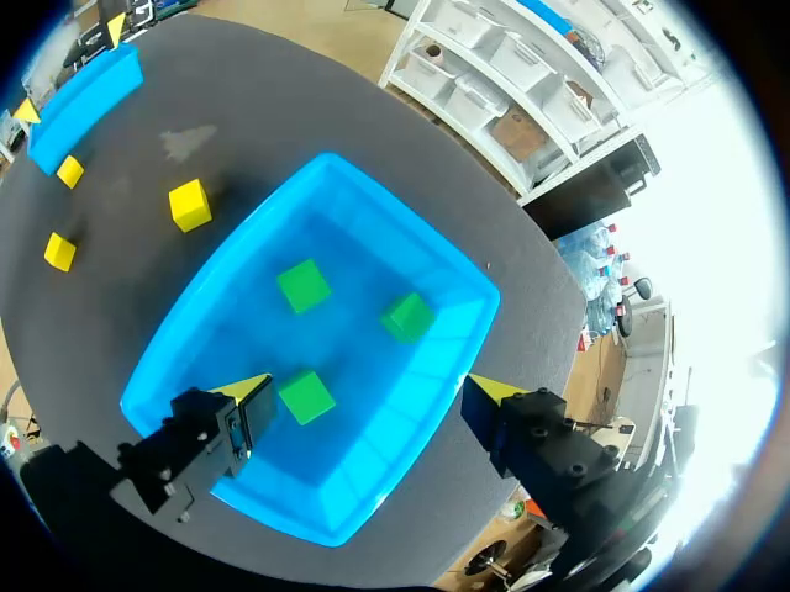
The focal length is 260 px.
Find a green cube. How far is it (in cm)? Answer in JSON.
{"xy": [305, 284], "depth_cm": 17.4}
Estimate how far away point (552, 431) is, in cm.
5.6
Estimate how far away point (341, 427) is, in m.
0.187
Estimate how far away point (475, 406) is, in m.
0.090
